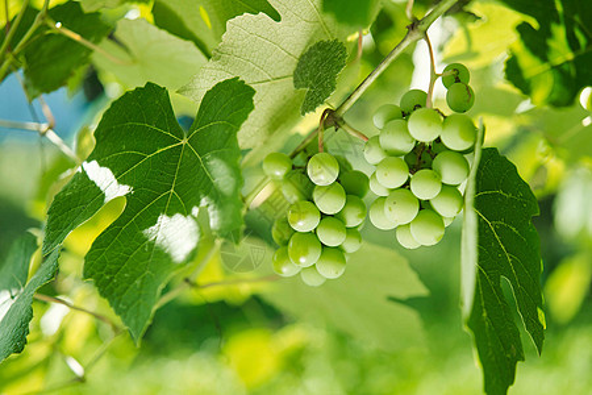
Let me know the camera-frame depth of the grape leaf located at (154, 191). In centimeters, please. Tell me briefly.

Around 37.7 cm.

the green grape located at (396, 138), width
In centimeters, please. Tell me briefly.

That'd be about 1.6 cm.

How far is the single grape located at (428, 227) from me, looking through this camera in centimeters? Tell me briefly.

About 37.2 cm.

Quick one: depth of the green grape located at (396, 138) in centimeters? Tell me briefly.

Somewhere near 36.4 cm.

